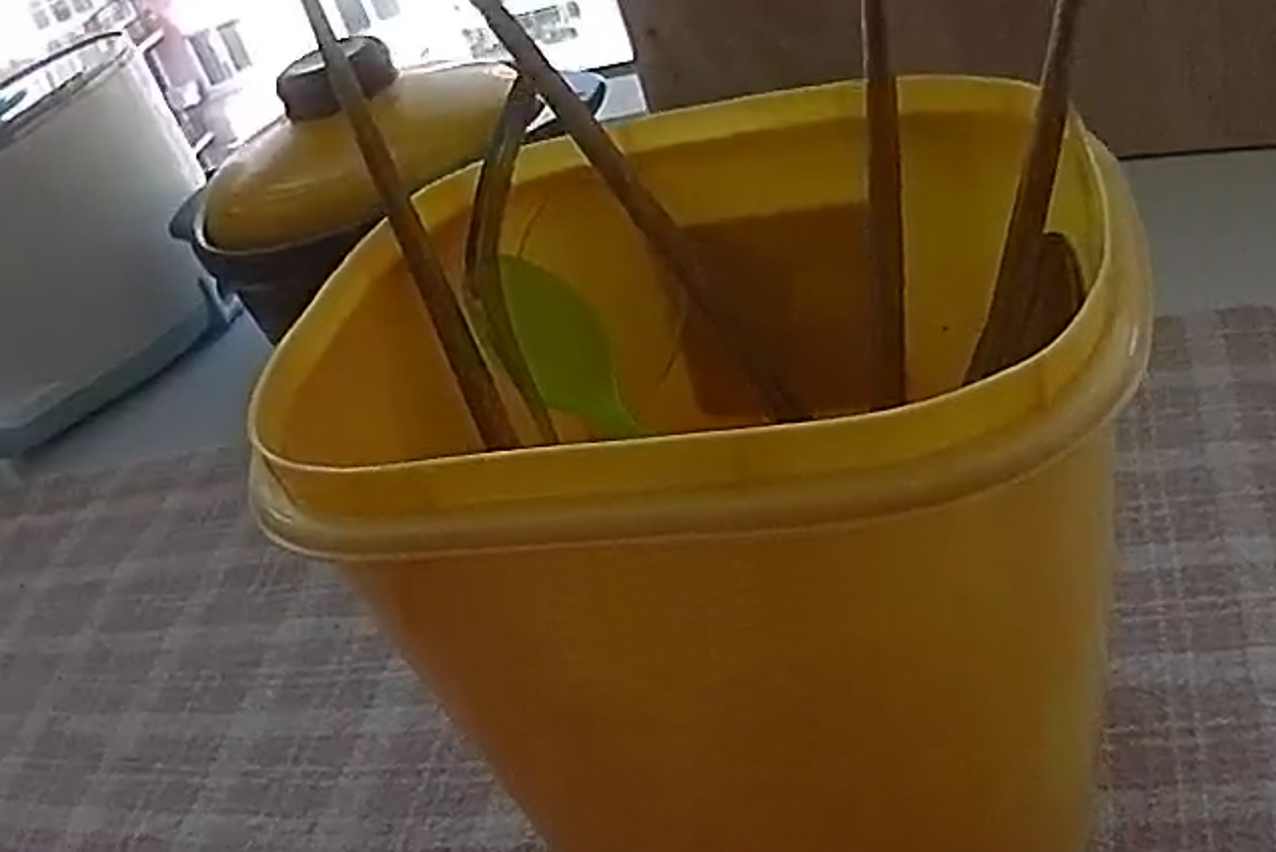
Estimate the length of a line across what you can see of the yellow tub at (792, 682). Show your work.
Real size ≈ 12.9 cm
Opposite edges: (255, 509), (1110, 509)
Size in the image = 1110 − 255 = 855 px
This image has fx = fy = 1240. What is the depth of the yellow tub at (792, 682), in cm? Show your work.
Distance = focal length × real size ÷ size in the image = 1240 × 12.9 ÷ 855 = 18.7 cm
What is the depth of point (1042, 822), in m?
0.214
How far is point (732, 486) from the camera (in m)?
0.151
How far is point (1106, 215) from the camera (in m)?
0.165
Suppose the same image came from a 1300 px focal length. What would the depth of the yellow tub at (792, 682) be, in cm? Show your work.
Distance = focal length × real size ÷ size in the image = 1300 × 12.9 ÷ 855 = 19.6 cm
